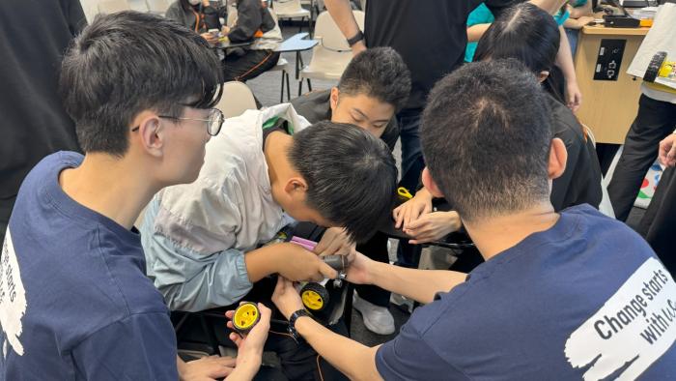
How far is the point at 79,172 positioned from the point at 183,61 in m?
0.26

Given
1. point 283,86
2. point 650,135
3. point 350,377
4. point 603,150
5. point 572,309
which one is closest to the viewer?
point 572,309

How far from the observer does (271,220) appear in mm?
1275

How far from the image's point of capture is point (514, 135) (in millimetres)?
725

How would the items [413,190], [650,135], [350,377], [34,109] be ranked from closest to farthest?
[350,377] < [34,109] < [413,190] < [650,135]

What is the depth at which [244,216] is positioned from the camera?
1205 millimetres

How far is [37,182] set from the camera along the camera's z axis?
31.4 inches

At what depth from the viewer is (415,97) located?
2.01 m

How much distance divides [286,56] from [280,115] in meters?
4.61

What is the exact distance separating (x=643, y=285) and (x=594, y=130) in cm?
259

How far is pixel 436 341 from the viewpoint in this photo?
2.28 ft

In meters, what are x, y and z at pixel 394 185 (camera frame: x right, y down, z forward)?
(0.14, -0.01, 1.16)

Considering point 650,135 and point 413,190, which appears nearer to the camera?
point 413,190

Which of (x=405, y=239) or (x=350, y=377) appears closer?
(x=350, y=377)

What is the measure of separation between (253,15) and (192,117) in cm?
315

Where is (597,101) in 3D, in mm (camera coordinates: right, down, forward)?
(1663, -573, 2932)

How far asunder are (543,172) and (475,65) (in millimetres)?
246

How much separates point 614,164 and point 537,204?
2.44m

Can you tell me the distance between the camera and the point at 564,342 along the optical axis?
2.08 ft

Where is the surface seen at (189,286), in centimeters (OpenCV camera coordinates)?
(-37, 24, 113)

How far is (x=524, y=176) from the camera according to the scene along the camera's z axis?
73 cm

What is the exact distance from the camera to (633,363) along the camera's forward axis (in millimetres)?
645

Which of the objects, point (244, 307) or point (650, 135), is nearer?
point (244, 307)
